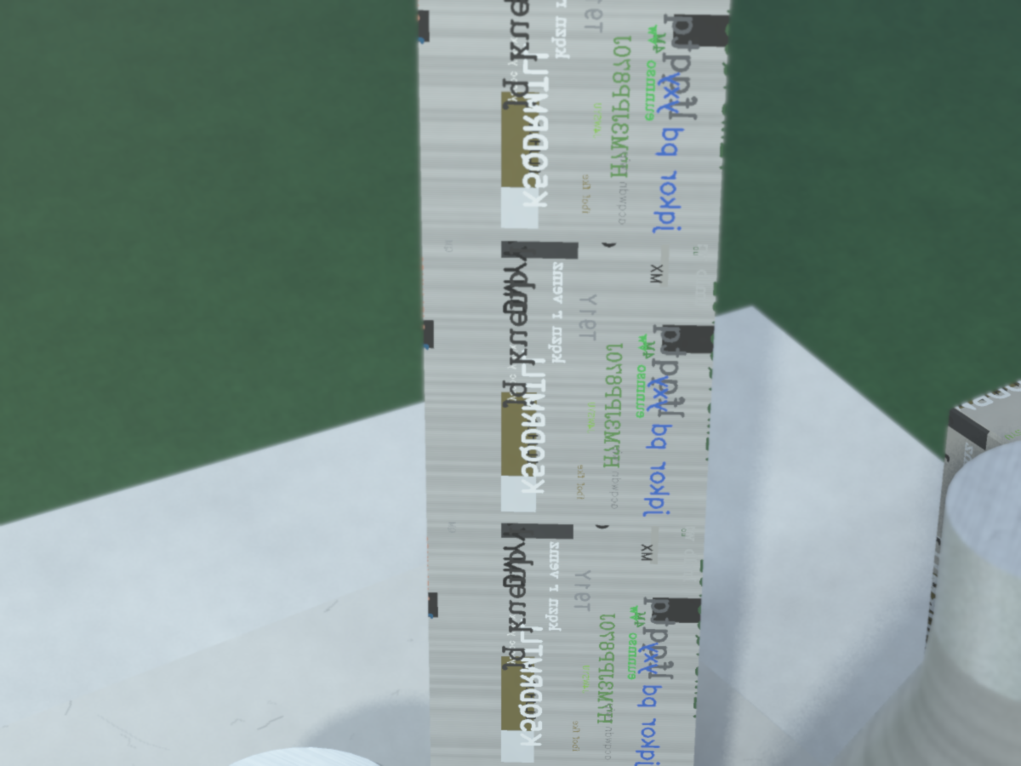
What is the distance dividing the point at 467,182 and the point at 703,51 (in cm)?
4.5

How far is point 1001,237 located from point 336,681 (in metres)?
1.887

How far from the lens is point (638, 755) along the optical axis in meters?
0.527

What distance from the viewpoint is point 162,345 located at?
241.8 centimetres

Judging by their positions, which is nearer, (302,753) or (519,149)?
(519,149)

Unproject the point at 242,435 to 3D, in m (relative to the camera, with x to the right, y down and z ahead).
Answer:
(-0.221, 0.043, 2.298)

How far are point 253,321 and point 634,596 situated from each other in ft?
6.441

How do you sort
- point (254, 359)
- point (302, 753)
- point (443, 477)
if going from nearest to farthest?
1. point (443, 477)
2. point (302, 753)
3. point (254, 359)

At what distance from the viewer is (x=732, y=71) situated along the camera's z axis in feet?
9.441

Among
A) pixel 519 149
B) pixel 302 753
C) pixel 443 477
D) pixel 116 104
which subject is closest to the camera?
pixel 519 149

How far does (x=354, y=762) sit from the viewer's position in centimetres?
54.0

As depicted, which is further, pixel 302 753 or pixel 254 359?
pixel 254 359

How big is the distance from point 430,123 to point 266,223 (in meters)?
2.158

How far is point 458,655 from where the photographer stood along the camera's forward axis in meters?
0.516

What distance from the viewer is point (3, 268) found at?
2.530 metres

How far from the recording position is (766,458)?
87.3 cm

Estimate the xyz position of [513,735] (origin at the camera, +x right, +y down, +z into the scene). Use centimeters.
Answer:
(0.1, 6.7, 52.5)

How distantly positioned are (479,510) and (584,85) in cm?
8.6

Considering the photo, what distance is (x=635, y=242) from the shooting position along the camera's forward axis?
468 mm

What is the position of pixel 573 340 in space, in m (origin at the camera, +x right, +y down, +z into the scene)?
(0.011, -0.007, 0.478)

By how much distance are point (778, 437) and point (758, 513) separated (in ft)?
0.142

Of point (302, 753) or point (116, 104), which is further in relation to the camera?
point (116, 104)

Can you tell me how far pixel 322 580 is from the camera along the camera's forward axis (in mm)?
819
